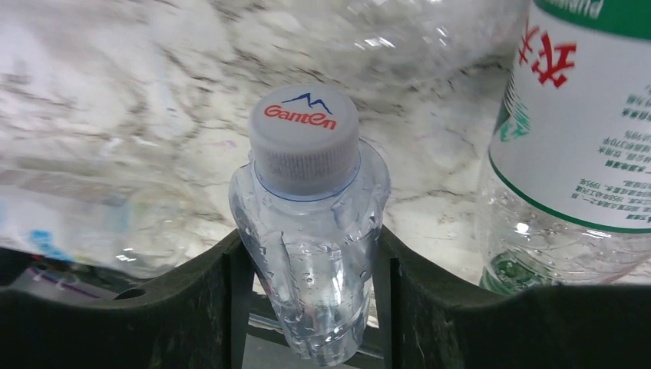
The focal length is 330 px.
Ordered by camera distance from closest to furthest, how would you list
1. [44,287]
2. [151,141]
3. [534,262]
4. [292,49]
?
[534,262]
[292,49]
[151,141]
[44,287]

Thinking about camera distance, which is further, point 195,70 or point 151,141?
point 151,141

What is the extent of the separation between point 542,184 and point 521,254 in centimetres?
4.2

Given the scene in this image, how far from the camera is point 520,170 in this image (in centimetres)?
10.6

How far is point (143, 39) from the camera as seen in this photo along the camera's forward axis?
16.7cm

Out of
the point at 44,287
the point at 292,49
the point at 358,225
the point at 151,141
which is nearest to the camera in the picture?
the point at 358,225

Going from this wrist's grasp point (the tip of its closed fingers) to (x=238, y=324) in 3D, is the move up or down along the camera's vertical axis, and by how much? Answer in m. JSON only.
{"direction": "down", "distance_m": 0.025}

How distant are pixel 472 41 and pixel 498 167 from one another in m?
0.05

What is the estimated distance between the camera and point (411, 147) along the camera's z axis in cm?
17.3

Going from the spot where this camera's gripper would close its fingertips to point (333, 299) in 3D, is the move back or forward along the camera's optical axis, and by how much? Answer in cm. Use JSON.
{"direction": "back", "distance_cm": 2.5}

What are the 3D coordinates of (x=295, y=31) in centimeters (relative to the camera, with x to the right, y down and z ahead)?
(-1.4, -6.8, 14.6)

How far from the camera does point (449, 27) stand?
0.424 feet

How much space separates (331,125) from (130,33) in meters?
0.14

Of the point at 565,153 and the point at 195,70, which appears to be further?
the point at 195,70

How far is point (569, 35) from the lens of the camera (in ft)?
0.26

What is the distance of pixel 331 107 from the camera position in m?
0.09

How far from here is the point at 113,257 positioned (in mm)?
212

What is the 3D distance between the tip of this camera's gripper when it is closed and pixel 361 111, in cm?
6.2

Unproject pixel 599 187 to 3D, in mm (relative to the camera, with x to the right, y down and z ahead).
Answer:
(75, 0, 91)

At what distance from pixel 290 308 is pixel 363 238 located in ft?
0.14

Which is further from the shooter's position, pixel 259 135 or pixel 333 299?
pixel 333 299

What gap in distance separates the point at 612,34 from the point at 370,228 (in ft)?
0.26

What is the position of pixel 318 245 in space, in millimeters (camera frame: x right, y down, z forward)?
(-3, 18, 104)

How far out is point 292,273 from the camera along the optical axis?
0.365ft

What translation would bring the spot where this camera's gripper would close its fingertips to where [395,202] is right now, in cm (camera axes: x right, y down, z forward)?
(4.8, -0.9, 5.4)

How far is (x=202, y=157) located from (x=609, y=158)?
0.20 m

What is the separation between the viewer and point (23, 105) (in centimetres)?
22.7
